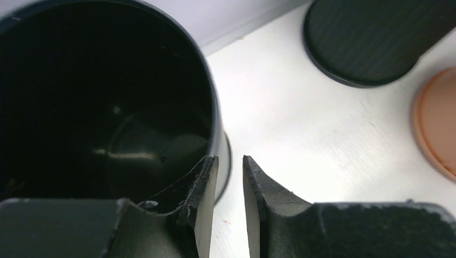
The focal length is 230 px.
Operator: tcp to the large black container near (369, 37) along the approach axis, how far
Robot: around 24.8 centimetres
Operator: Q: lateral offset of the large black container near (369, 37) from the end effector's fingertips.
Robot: right: 20.8 centimetres
